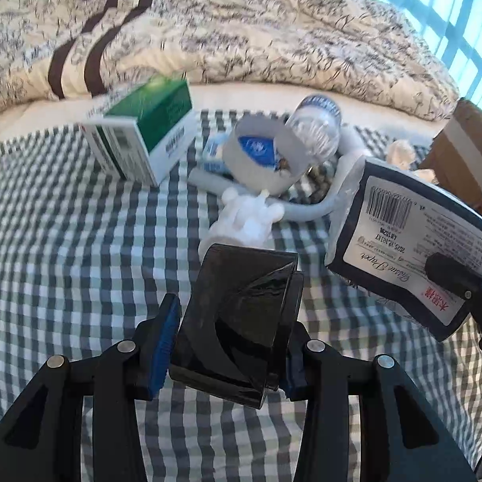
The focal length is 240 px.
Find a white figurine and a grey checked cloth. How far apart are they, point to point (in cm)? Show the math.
White figurine: pixel (245, 220), depth ≈ 16.4 cm
Grey checked cloth: pixel (47, 255), depth ≈ 18.1 cm
Difference across the image ≈ 17.5 cm
Depth difference = 18.1 - 16.4 = 1.7 cm
Straight-line distance = √(difference across the image² + depth difference²) = √(17.5² + 1.7²) = 17.6 cm
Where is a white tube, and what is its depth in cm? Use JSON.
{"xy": [210, 182], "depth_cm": 22.7}
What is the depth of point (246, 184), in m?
0.213
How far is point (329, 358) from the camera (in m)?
0.068
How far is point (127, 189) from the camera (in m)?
0.224
